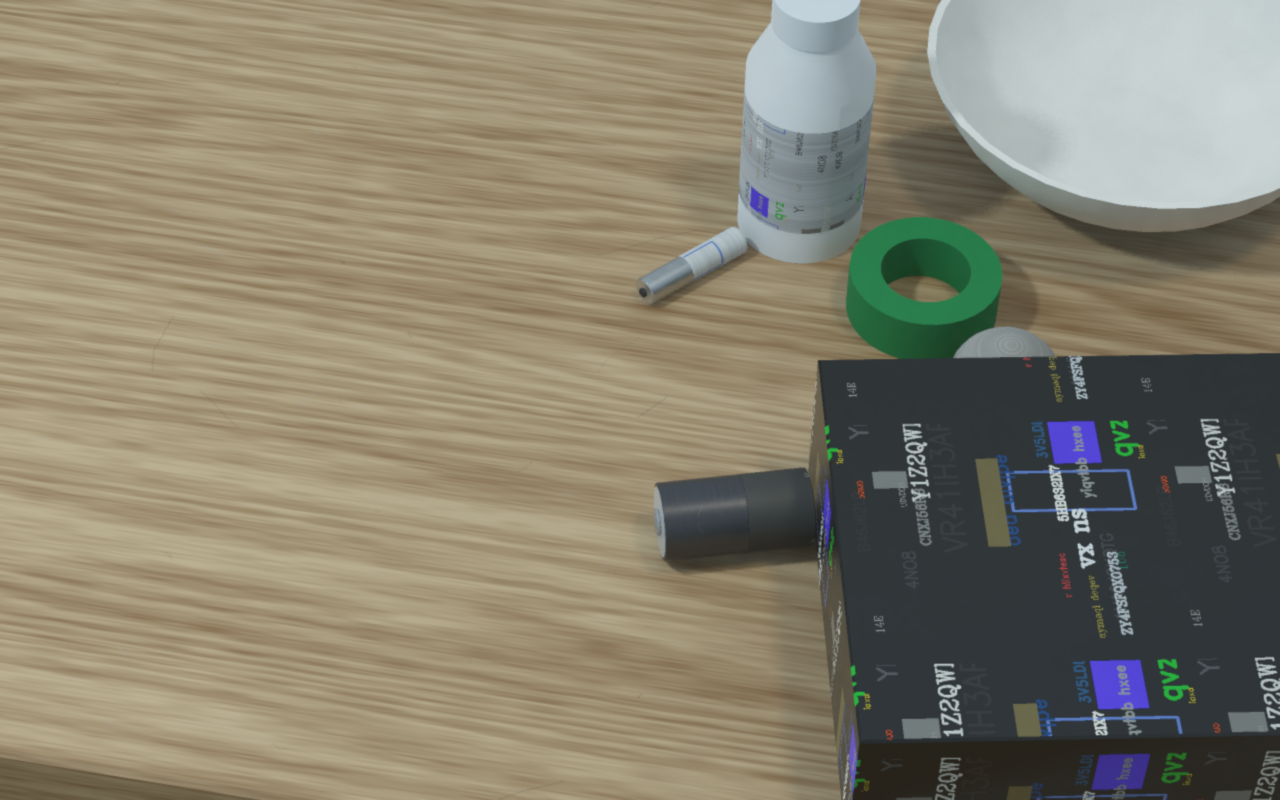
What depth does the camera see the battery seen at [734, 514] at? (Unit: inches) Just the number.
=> 36.5
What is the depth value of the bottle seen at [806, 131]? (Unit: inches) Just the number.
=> 39.0
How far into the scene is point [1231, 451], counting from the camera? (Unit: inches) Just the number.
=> 35.6
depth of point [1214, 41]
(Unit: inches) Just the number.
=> 43.3
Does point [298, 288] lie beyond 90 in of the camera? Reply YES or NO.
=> NO.
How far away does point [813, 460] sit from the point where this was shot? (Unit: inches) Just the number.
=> 37.4
